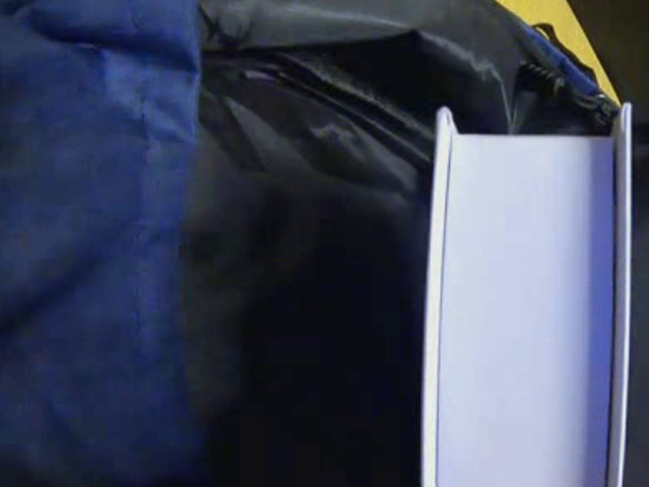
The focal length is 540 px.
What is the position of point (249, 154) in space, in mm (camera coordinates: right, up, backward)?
(-24, 29, -154)

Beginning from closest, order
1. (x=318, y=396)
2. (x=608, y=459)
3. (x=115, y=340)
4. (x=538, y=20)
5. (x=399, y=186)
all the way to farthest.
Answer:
(x=608, y=459)
(x=115, y=340)
(x=318, y=396)
(x=399, y=186)
(x=538, y=20)

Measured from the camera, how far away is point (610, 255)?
0.263 ft

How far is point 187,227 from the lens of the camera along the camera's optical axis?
0.456 ft

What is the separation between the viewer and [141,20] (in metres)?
0.114

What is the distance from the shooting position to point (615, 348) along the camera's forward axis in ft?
0.251

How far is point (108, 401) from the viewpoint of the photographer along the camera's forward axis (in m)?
0.112

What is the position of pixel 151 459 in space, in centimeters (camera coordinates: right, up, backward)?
(-4.7, -5.5, -11.4)

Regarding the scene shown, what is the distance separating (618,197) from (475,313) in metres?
0.035

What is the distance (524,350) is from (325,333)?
0.245ft

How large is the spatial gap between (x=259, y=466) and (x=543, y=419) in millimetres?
81

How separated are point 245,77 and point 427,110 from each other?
70 mm

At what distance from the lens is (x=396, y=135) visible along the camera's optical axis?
0.185 m

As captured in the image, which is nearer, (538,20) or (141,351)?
(141,351)

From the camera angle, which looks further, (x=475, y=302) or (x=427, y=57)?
(x=427, y=57)

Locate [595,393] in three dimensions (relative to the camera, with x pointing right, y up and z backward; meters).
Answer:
(0.045, -0.030, -0.078)

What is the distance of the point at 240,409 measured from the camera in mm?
132

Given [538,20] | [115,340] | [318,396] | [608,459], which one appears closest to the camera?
[608,459]

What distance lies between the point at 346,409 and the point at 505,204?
0.089 meters

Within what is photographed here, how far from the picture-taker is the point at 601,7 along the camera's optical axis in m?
0.414

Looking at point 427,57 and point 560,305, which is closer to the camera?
point 560,305

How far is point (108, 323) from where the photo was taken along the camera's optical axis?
0.118 meters

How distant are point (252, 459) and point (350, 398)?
0.036m
